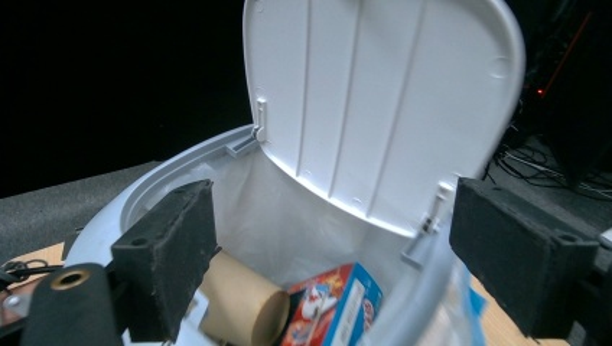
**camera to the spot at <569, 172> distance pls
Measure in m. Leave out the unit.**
1.45

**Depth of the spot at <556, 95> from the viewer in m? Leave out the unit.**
1.60

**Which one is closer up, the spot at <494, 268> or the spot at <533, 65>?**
spot at <494, 268>

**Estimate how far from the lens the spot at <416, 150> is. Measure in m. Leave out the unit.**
0.17

